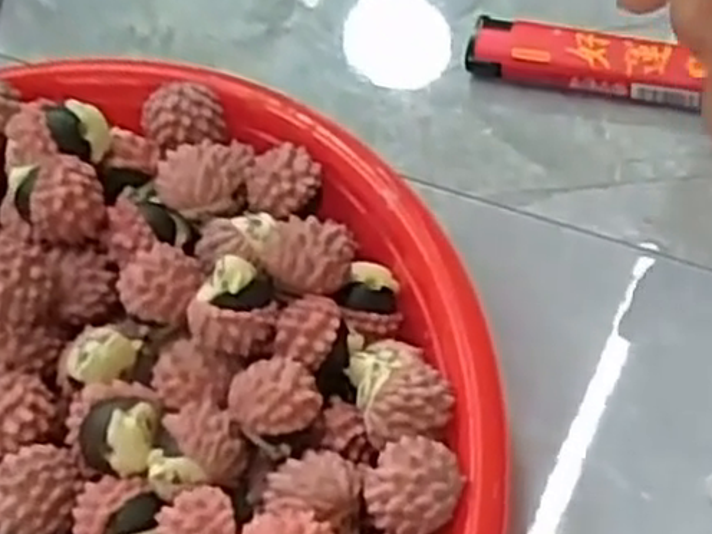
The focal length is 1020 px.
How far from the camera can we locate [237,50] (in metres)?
0.324

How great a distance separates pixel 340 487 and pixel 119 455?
4.7cm

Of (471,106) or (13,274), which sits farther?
(471,106)

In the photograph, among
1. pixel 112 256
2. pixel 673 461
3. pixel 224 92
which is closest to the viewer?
pixel 673 461

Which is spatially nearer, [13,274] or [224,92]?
[13,274]

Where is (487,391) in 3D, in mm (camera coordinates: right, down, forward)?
(29, 27, 218)

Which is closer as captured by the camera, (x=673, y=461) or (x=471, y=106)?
(x=673, y=461)

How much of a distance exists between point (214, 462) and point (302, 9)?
0.543ft

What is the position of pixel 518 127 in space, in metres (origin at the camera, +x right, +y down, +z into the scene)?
(0.047, -0.040, 0.288)

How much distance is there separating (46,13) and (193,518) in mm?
207

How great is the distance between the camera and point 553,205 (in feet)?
0.890

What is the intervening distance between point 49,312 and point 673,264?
15.2cm

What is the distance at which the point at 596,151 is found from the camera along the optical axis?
278mm

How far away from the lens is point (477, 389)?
0.218 m

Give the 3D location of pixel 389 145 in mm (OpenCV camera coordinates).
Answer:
(10, -35, 295)

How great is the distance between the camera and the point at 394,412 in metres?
0.213

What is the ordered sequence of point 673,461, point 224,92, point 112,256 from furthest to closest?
point 224,92 → point 112,256 → point 673,461

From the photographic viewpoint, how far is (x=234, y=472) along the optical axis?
0.222 m

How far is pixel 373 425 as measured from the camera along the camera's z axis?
216 mm

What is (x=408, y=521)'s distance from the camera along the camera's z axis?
7.92 inches

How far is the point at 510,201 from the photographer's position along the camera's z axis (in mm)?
276

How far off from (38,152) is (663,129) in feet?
0.531

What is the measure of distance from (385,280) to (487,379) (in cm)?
4.3
